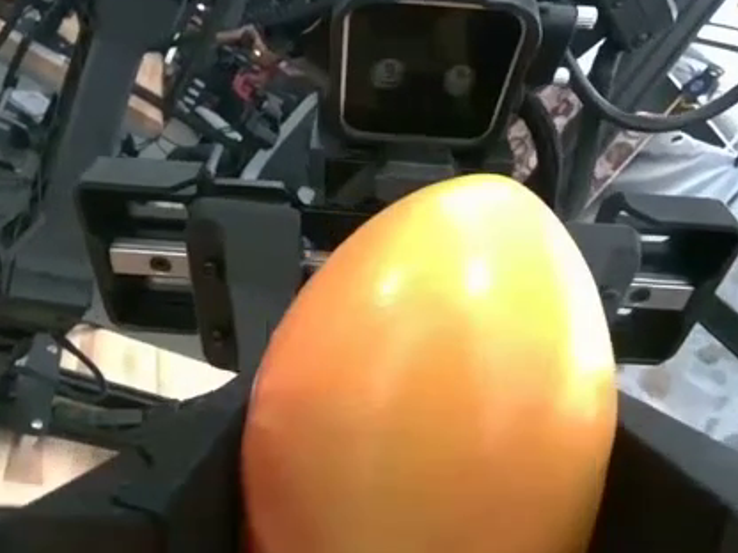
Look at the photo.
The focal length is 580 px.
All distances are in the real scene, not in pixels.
The distance separating the point at (504, 105) and the point at (387, 366) is roughly 12 centimetres.
The distance between the lens and the point at (437, 498) is 7 centimetres.
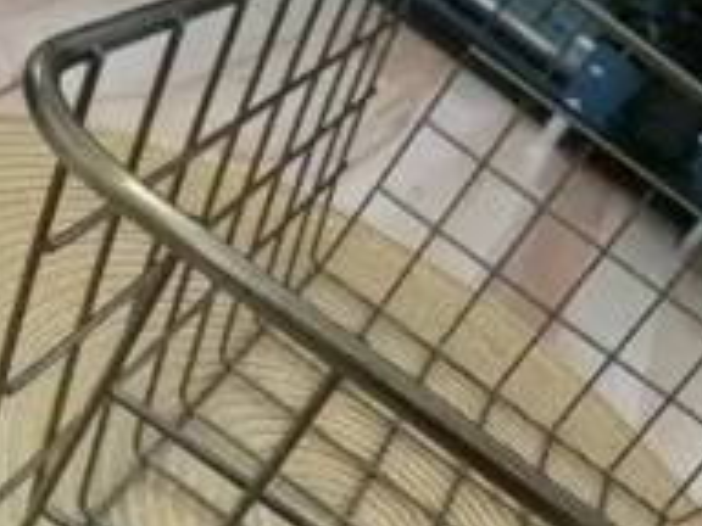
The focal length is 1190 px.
The distance separating the point at (367, 122) and the point at (27, 16) is roughly 17 centimetres.
The distance between the lens and the point at (27, 440) is 29 centimetres.
